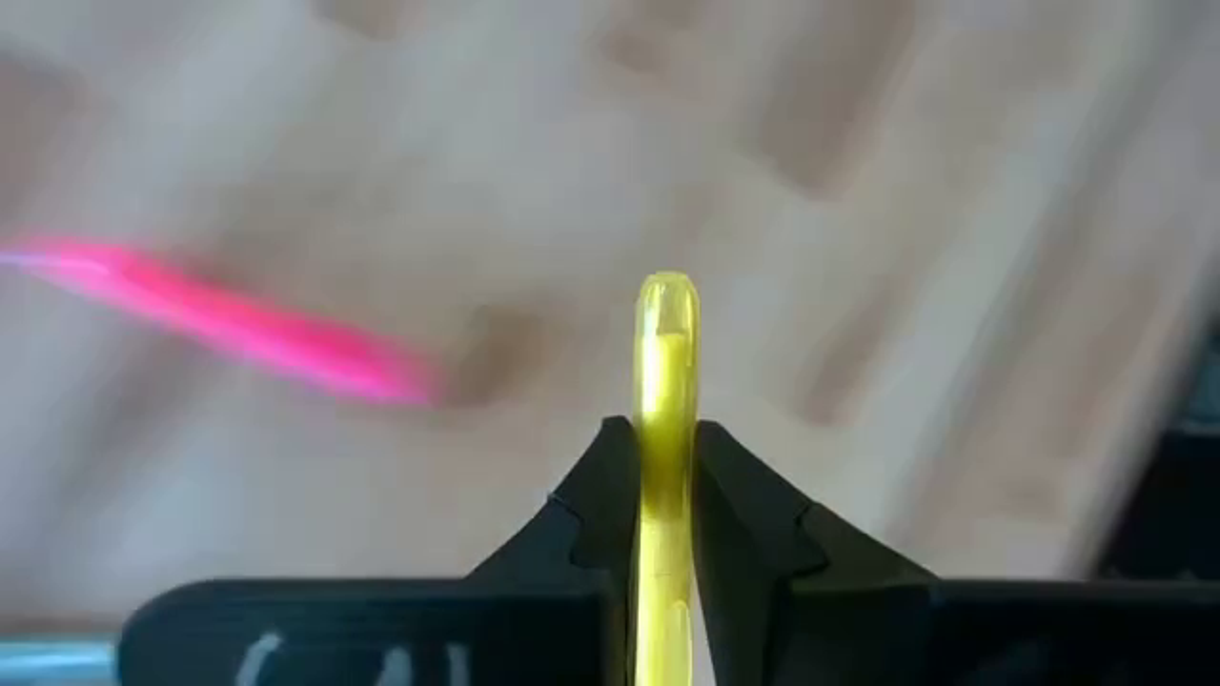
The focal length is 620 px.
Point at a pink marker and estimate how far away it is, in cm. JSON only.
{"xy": [315, 349], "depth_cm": 15.6}
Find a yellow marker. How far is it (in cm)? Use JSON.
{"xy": [668, 307], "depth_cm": 9.4}
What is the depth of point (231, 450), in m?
0.156
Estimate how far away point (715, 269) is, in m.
0.191
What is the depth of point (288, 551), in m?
0.162
